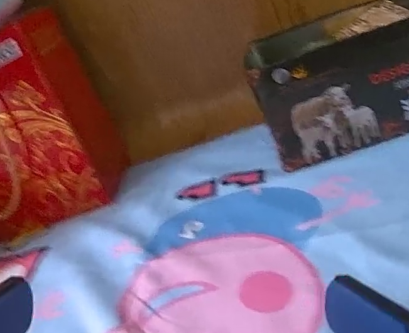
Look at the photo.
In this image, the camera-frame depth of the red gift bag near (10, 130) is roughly 41 cm.
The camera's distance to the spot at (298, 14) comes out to 46 cm.
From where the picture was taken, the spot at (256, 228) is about 30 cm away.
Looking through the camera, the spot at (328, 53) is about 31 cm away.
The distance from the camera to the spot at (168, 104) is 51 cm.
